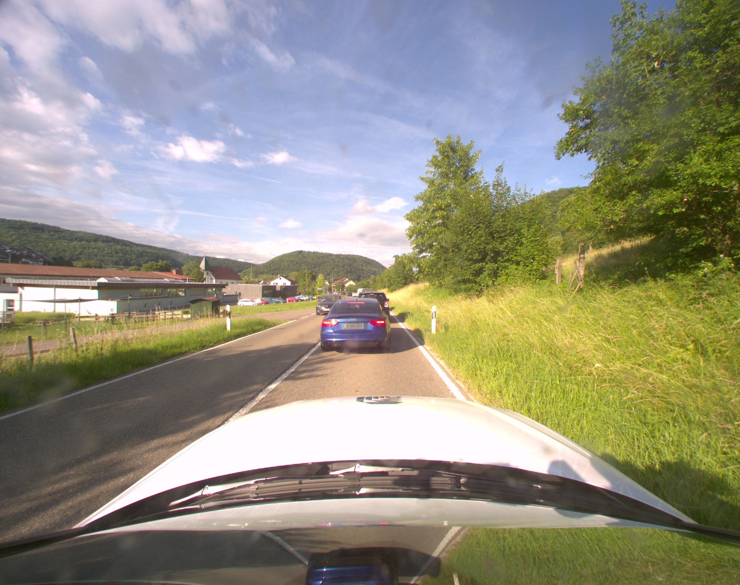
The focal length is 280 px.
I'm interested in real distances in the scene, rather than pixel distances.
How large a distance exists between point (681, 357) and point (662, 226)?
506 centimetres

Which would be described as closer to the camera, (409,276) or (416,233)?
(416,233)

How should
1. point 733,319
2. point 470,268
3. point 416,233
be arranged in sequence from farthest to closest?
1. point 416,233
2. point 470,268
3. point 733,319

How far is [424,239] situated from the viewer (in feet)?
75.4

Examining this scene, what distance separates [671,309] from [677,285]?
260 cm

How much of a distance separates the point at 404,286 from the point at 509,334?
5097 centimetres

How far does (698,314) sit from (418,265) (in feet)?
76.0

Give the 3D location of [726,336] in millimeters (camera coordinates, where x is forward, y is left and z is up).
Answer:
(4102, -5199, -669)

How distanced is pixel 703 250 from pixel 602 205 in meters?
2.71

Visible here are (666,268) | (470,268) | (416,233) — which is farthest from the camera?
(416,233)

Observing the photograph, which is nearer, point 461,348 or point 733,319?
point 733,319

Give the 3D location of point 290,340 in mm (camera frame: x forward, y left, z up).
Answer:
(8993, 2759, -1580)

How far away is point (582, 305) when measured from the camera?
722 cm

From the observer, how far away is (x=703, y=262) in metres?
5.43

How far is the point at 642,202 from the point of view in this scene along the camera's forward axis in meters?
5.16

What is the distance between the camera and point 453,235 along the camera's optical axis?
63.7 feet

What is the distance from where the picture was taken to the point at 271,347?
25.4ft

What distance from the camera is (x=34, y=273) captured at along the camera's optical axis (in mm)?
48561

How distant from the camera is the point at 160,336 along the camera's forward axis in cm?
871

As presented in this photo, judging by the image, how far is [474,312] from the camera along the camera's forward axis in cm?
988

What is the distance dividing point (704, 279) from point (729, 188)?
1661 millimetres

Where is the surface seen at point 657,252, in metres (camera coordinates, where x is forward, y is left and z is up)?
(6.89, -7.03, 0.93)

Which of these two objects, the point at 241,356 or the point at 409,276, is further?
the point at 409,276
